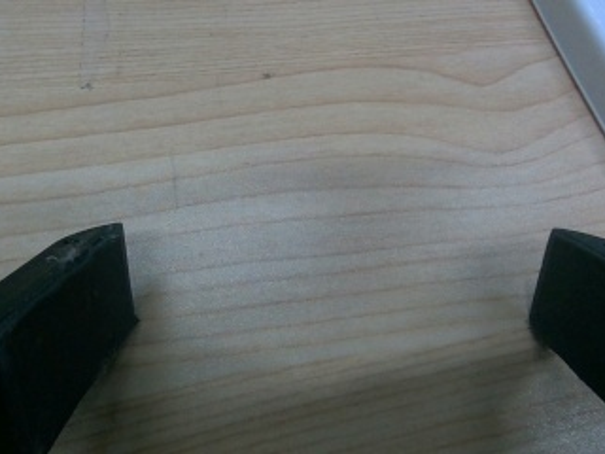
At what distance from the camera does the surface at column 256, row 114 appear (centimeters)?
Answer:
12.1 cm
So how much further back is the surface at column 503, row 210 than the surface at column 479, row 409, then (centimeters)?
Answer:
2.0 cm
Quick one: depth of the surface at column 218, row 140 (centimeters)?
Answer:
11.7 cm
Give me the depth of the surface at column 69, row 246. Answer in centimeters.
Answer:
7.6 cm
Roughly how far is the surface at column 290, row 184 from the surface at column 256, row 114 in the actual scene (centimeters)?
Answer:
2.6 cm
Can you tell how far the surface at column 290, row 369 is from the camera (centimeters)?
Answer:
9.2 cm
